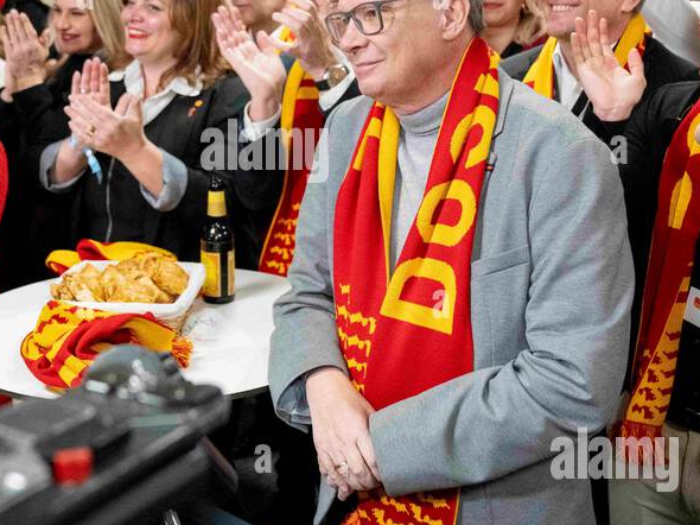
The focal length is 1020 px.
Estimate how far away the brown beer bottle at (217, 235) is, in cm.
240.4
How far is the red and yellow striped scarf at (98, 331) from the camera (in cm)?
194.4
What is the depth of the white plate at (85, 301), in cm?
204.1
